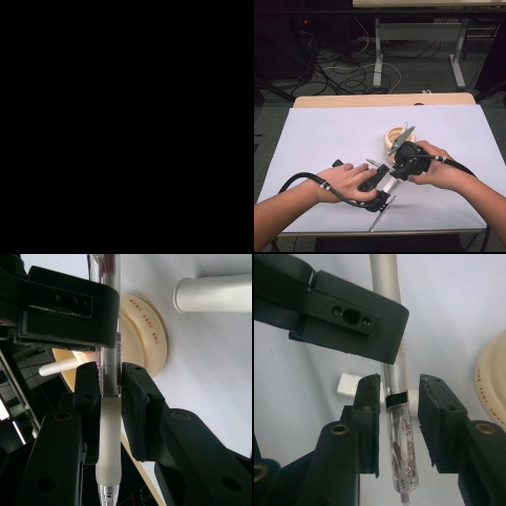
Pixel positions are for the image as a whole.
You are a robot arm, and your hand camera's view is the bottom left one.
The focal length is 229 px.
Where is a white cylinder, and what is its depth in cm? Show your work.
Location: (240, 290)
Endpoints: (245, 274), (245, 312)
Size in pixels = 312 - 274 = 38 px
Physical size: about 2.3 cm
Distance = focal length * physical size / size in pixels = 229 * 2.3 / 38 = 13.9 cm
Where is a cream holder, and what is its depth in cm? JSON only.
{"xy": [145, 337], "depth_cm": 22.2}
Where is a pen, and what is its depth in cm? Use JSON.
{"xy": [107, 427], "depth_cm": 9.0}
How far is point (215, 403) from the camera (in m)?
0.226
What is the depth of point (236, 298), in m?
0.142
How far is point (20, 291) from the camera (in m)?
0.073
